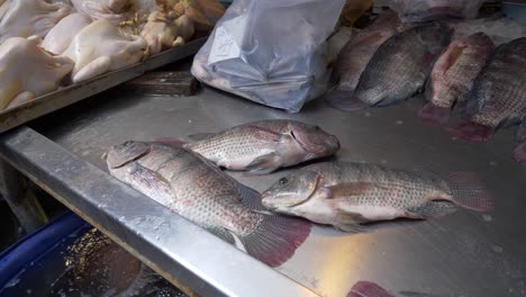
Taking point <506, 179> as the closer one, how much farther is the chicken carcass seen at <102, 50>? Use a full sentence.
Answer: The chicken carcass seen at <102, 50> is more remote from the camera than point <506, 179> by 0.309 m.
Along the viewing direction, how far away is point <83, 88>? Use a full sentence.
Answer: Relative to the camera, point <83, 88> sits at a depth of 1.085 m.
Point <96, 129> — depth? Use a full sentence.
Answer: The photo places point <96, 129> at a depth of 1.054 m.
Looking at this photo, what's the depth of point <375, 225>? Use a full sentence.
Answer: The photo places point <375, 225> at a depth of 0.753 m.
